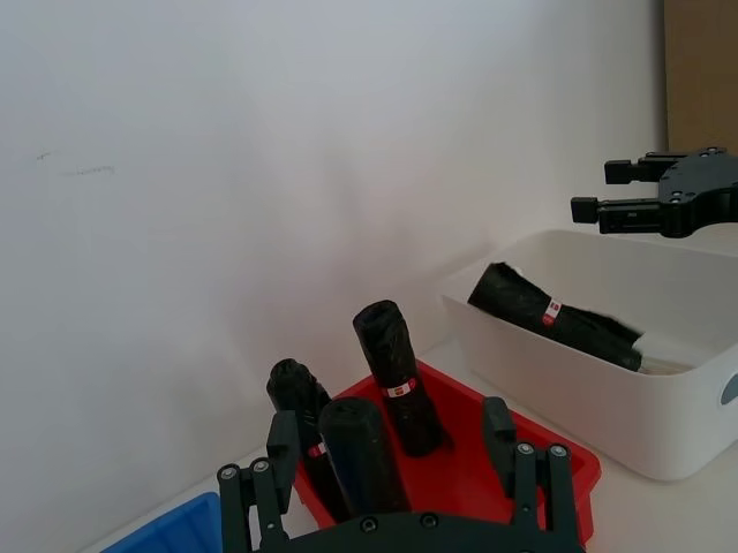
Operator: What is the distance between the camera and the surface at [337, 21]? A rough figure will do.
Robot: 49 centimetres.
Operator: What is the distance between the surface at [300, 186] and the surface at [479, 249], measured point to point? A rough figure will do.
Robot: 28 centimetres.
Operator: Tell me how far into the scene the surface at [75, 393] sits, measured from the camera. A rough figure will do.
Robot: 44 centimetres.
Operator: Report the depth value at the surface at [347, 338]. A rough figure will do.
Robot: 57 centimetres.
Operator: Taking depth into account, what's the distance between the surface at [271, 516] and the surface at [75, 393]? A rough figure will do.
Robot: 39 centimetres.
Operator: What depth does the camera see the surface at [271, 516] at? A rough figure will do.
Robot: 14 centimetres.
